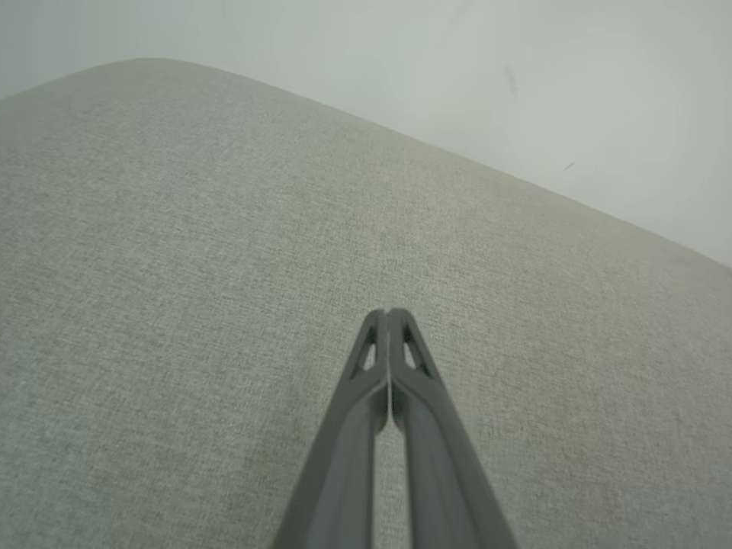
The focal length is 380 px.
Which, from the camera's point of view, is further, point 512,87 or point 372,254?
point 512,87

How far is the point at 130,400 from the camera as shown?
145 mm

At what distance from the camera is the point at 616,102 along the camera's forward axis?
525 millimetres

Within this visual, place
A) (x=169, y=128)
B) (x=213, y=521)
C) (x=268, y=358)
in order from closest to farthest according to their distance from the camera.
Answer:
(x=213, y=521) → (x=268, y=358) → (x=169, y=128)

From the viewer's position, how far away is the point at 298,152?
0.940 ft

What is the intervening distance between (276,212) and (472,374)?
0.146 metres

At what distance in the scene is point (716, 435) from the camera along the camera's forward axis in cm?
20.6

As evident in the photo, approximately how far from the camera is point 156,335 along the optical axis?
163 millimetres

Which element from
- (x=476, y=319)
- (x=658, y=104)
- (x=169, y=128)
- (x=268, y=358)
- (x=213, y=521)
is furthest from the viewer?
(x=658, y=104)

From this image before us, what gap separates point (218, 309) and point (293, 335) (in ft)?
0.122

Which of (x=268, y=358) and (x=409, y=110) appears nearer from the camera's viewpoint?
(x=268, y=358)

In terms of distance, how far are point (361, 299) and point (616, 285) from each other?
20.1cm

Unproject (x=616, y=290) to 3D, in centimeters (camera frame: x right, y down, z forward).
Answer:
(18.3, 1.2, 26.7)

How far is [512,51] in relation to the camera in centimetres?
49.5

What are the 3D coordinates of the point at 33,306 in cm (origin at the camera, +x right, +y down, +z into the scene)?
(-14.0, 1.3, 15.8)

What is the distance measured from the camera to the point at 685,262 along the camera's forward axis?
1.146 feet

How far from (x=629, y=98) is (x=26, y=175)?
0.688 meters

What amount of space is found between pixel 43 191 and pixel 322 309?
16.7 cm

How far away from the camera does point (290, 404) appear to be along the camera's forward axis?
160 mm

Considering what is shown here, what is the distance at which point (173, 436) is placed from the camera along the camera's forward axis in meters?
0.141

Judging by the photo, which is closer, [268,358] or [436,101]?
[268,358]

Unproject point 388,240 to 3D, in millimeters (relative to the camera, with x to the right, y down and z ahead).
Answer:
(14, -22, 237)

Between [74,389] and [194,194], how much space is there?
0.405 ft
